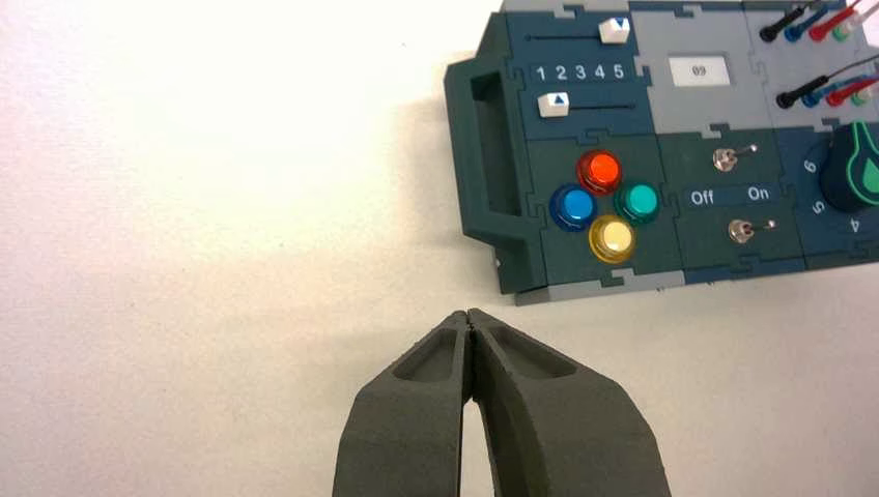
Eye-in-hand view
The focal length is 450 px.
Tell me the width of the red button at (x=599, y=171) in the real world. (Unit: m) Round it. Digits only. 0.03
How wide is the yellow button at (x=612, y=233) where the fingers would close on it (m)? Round it. Digits only. 0.03
Find the real distance, not the image one, between the white label at (x=697, y=71) and the red button at (x=599, y=171). (Unit: m) Round it. Digits only. 0.13
How far off is the white label at (x=697, y=71) from whoever took this picture (m)? Round it. Digits only. 0.34
